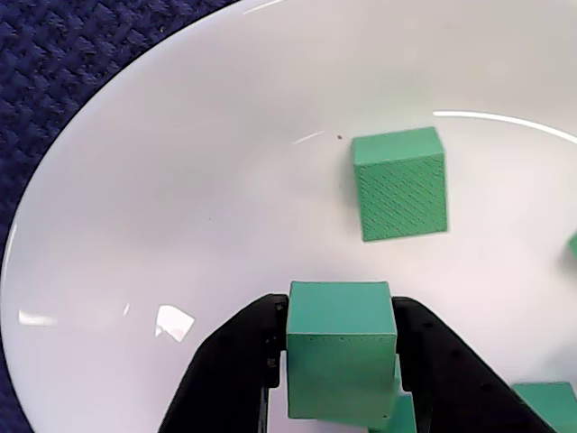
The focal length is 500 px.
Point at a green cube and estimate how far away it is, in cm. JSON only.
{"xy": [399, 166], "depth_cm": 10.7}
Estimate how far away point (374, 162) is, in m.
0.107
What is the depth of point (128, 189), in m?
0.121
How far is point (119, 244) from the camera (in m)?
0.131
